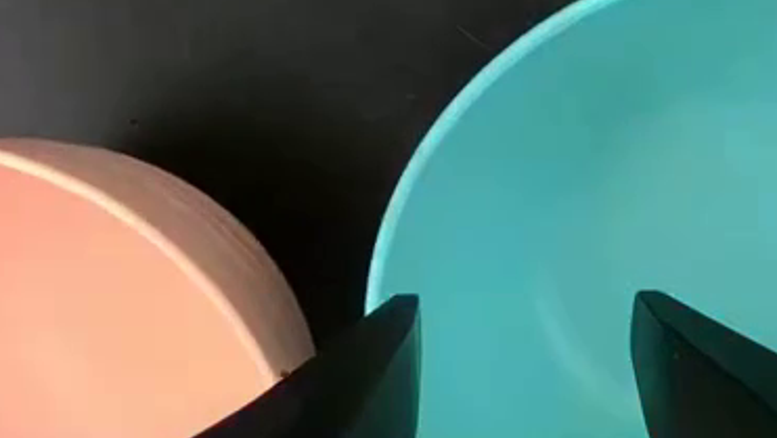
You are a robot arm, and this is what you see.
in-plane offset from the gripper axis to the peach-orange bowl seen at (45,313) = left: 5.7 inches and down: 2.1 inches
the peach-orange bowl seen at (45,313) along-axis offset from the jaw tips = 3.7 inches
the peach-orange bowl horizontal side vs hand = left
